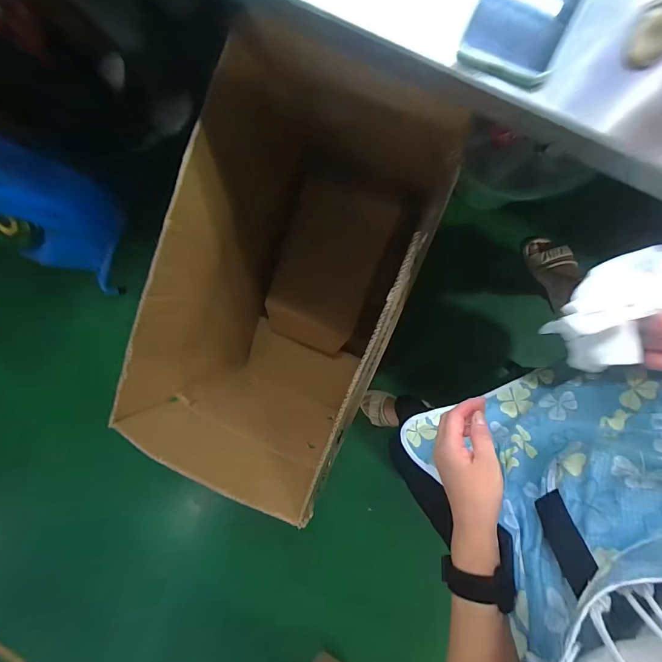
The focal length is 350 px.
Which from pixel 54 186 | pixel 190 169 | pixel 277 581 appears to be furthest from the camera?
pixel 277 581

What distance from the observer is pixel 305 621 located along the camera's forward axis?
6.232 ft

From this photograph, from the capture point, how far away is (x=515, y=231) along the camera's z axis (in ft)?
3.052

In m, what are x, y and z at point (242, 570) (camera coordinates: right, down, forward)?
(-0.450, 1.214, 1.774)

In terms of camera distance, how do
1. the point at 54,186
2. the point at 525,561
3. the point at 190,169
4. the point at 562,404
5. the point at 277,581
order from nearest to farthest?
1. the point at 525,561
2. the point at 190,169
3. the point at 562,404
4. the point at 54,186
5. the point at 277,581

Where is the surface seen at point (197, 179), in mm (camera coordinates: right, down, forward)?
(-200, -228, 516)

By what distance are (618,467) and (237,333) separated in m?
0.764

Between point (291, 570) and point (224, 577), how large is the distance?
1.326ft

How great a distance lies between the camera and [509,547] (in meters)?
0.366

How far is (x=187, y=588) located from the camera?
1.552 meters

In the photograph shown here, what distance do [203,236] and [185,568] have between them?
61.81 inches

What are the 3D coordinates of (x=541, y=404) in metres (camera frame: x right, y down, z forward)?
(0.350, 0.122, 0.576)

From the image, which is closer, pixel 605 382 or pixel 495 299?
pixel 605 382

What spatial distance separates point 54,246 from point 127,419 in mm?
542

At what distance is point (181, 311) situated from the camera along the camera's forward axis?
24.61 inches

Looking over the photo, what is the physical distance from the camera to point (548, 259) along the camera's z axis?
0.829 m

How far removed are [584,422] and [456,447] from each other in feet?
0.977

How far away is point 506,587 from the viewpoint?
0.352 m

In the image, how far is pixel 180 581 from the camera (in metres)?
1.513

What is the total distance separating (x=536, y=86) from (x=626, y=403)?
1.428 feet

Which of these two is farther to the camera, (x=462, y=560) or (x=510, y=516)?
(x=510, y=516)

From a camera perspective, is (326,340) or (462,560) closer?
(462,560)

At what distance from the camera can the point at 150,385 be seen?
603mm
